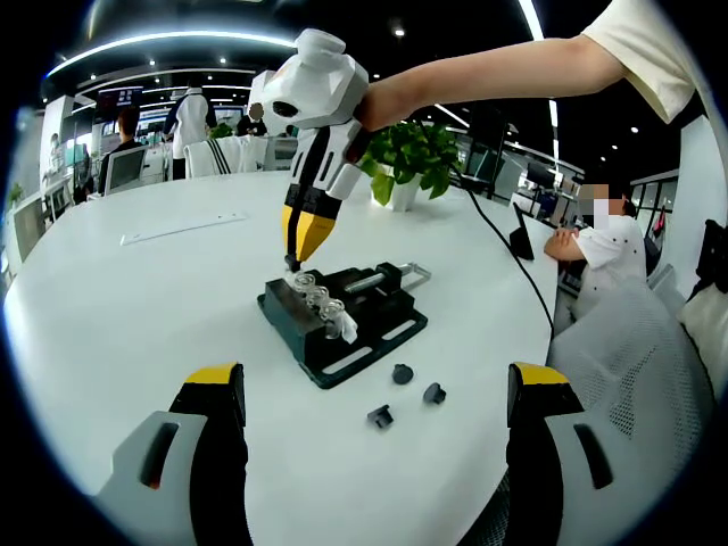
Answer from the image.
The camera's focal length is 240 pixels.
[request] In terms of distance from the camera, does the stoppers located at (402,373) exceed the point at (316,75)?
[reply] Yes
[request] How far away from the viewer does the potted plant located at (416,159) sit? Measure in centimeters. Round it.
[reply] 61 centimeters
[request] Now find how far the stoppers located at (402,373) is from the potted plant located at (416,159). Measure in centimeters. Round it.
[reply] 58 centimeters
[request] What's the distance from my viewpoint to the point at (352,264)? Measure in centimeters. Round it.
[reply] 37 centimeters
